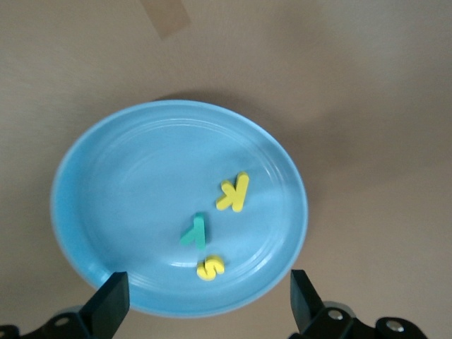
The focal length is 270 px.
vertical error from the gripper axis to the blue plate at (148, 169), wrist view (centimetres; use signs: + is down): -6.0
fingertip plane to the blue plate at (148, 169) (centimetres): 5.9
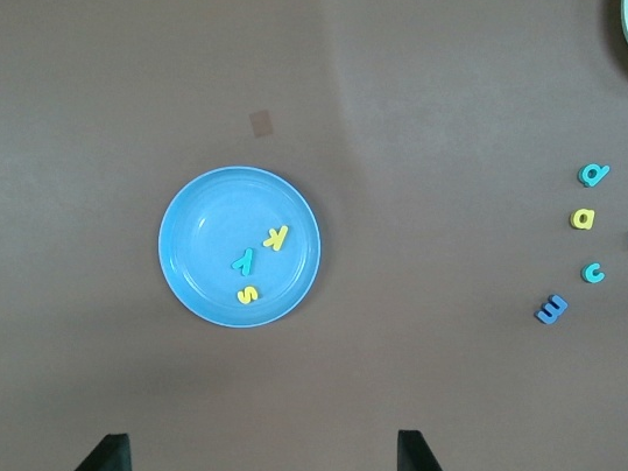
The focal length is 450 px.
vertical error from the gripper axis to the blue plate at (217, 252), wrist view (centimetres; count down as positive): -4.8
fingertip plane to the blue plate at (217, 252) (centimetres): 41.4
